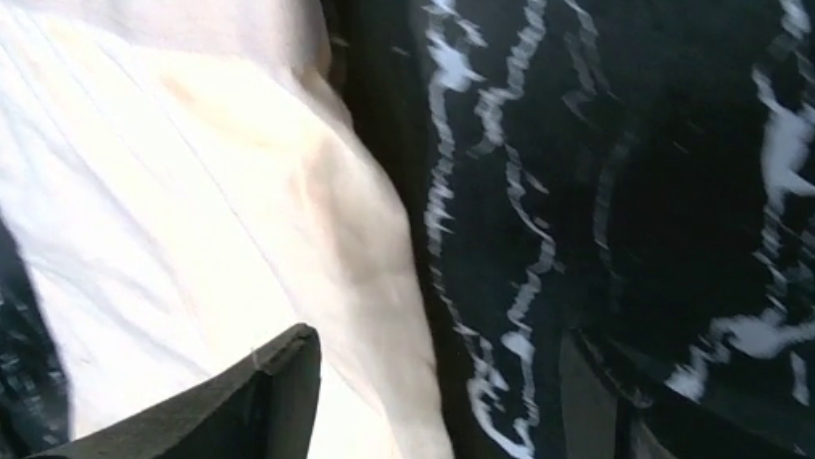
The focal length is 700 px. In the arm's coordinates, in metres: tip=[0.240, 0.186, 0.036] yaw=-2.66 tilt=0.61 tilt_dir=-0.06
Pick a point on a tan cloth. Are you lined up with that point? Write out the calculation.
Tan cloth: at (123, 47)
Going straight down, the gripper lands at: (489, 284)
Gap right in the image ~ -0.094 m
Gap up in the image ~ 0.046 m
Image right, in the arm's axes = (cos(yaw), sin(yaw)) = (cos(-2.66), sin(-2.66)) = (-0.886, -0.463)
Image up, in the arm's axes = (-sin(yaw), cos(yaw)) = (0.463, -0.886)
Move = gap right * image right + gap up * image up = -0.094 * (-0.886, -0.463) + 0.046 * (0.463, -0.886) = (0.105, 0.003) m
Goal = tip + move = (0.240, 0.186) + (0.105, 0.003) = (0.345, 0.189) m
Length of the move = sqrt(0.105**2 + 0.003**2) = 0.105 m
Lined up (within 0.02 m)? 0.105 >= 0.02, so no
